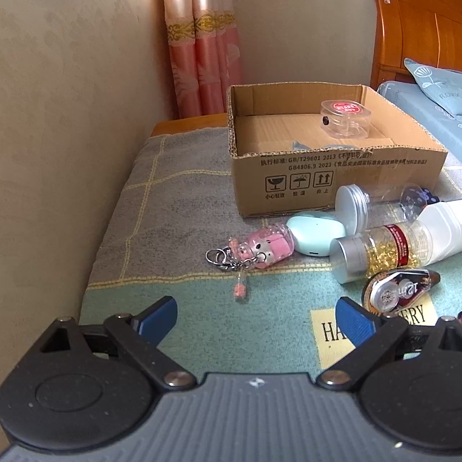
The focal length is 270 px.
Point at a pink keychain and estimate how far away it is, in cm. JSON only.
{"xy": [268, 245], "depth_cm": 22.6}
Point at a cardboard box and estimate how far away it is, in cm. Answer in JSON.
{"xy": [276, 179], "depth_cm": 24.1}
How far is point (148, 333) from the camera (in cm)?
10.1
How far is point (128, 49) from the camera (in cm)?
34.7
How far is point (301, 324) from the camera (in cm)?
20.1
